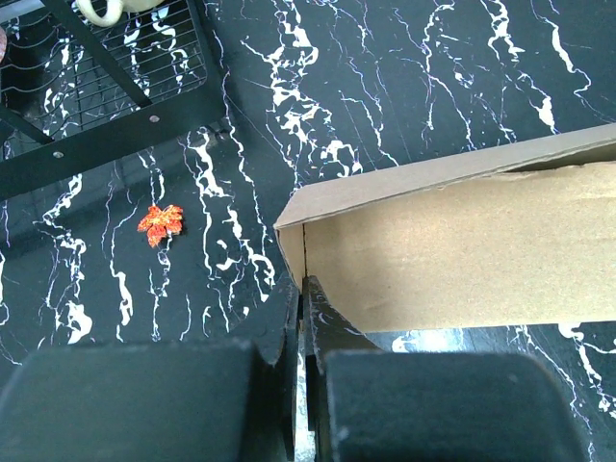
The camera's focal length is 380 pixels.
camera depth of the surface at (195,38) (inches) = 17
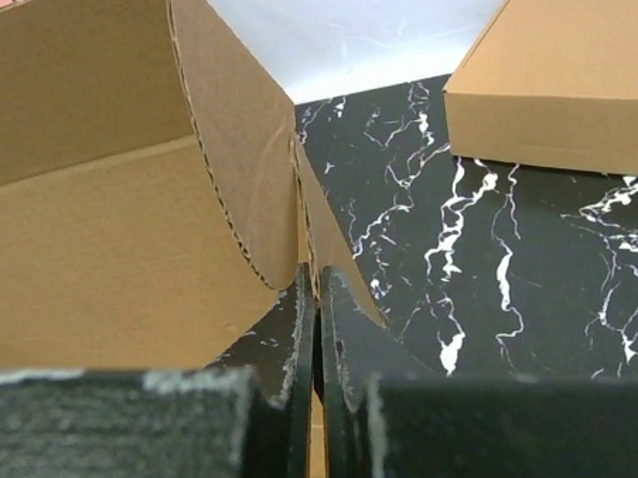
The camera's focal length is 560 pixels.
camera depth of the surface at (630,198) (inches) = 15
